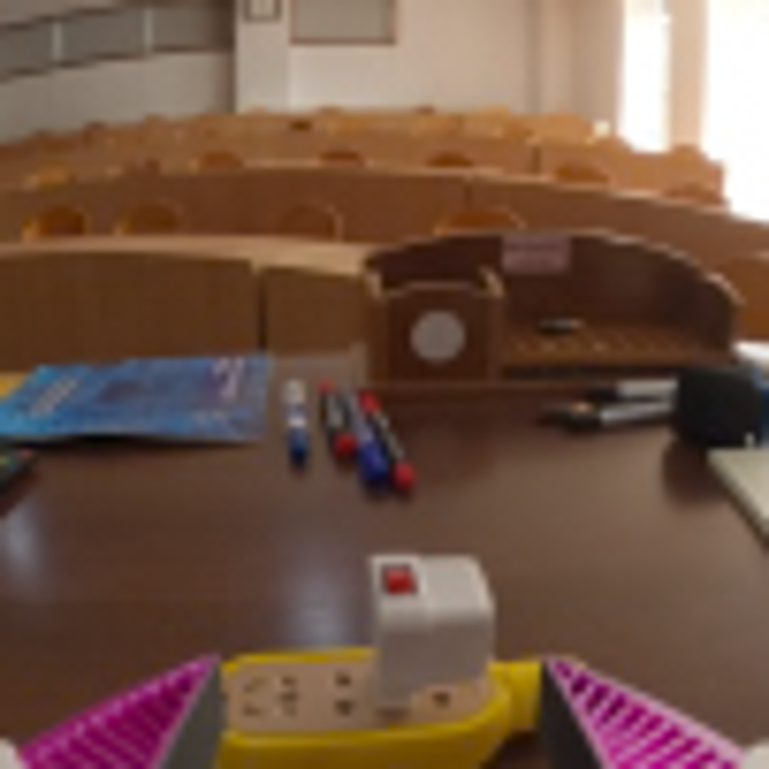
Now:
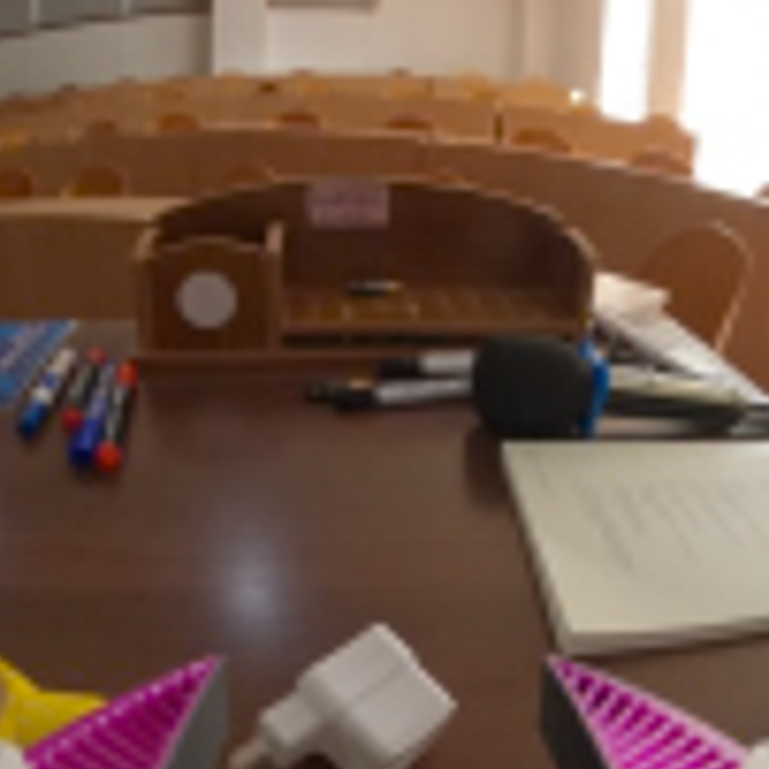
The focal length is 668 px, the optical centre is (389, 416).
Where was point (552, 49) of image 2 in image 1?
[569, 80]
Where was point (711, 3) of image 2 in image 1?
[726, 31]
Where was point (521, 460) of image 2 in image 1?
[732, 464]
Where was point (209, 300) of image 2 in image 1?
[439, 337]
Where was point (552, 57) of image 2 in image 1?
[570, 88]
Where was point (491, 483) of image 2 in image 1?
[705, 484]
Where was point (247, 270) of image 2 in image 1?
[476, 310]
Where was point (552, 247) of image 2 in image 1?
[696, 290]
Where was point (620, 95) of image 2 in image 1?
[642, 125]
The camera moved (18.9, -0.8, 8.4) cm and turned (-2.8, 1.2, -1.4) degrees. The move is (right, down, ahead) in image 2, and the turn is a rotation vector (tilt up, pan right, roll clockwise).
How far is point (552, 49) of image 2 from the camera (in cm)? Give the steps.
Match in image 1: (569, 80)
Lens distortion: too large to triangulate
Depth ≈ 607.0 cm
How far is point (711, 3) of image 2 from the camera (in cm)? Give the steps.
Match in image 1: (726, 31)
Lens distortion: too large to triangulate
Depth ≈ 419.5 cm
